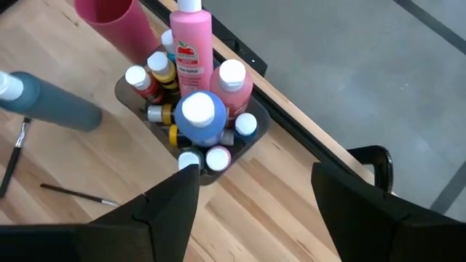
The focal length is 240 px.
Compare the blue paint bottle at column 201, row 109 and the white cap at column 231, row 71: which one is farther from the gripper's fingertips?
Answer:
The white cap.
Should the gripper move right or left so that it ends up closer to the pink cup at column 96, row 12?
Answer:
Left.
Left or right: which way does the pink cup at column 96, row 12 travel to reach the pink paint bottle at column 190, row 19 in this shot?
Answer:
Right.
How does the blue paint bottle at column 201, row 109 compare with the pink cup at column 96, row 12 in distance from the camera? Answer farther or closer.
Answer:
Closer.
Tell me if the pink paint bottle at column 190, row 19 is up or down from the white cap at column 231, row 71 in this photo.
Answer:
Up.
